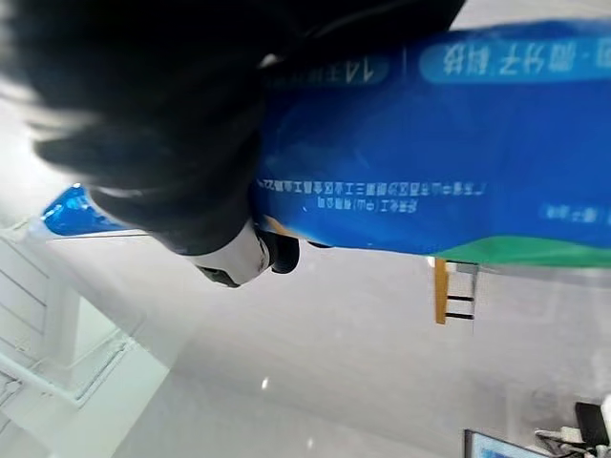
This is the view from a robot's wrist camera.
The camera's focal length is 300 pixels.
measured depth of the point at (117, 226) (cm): 10
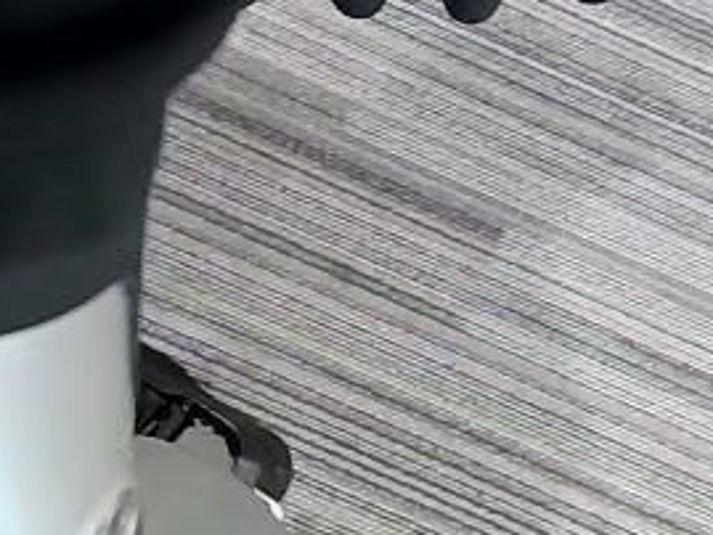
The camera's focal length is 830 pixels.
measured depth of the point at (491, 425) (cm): 54
